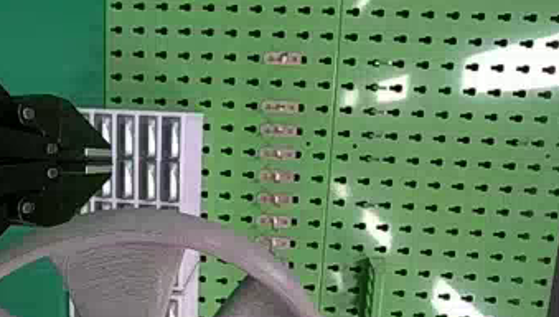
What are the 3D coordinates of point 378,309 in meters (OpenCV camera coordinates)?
(0.202, 0.310, 0.744)

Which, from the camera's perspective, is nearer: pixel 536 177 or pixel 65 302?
pixel 65 302

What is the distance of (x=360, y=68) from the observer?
749mm

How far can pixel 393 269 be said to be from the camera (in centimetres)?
80.3

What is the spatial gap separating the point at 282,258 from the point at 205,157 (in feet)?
0.926

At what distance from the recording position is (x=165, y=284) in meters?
0.235

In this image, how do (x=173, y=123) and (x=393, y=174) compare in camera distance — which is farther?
(x=393, y=174)

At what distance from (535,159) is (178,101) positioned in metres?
0.760

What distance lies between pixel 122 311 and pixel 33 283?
0.459m

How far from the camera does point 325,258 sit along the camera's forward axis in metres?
0.799

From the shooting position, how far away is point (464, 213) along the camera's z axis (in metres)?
0.788

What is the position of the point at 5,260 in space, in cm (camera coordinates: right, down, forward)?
(-16.4, 6.1, 20.0)

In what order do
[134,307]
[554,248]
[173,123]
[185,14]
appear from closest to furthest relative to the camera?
1. [134,307]
2. [173,123]
3. [185,14]
4. [554,248]

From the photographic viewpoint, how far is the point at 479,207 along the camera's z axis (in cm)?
78.7

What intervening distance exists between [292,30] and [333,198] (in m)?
0.366

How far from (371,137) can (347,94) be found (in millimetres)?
105

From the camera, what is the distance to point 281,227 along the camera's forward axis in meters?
0.789

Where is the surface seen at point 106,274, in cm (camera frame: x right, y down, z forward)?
(-11.4, 7.6, 22.5)

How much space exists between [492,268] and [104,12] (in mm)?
999

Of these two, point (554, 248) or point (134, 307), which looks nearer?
point (134, 307)

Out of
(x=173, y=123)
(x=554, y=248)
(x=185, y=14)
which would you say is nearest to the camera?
(x=173, y=123)

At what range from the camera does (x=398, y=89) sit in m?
0.773

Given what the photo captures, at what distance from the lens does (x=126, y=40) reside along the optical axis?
0.738 meters
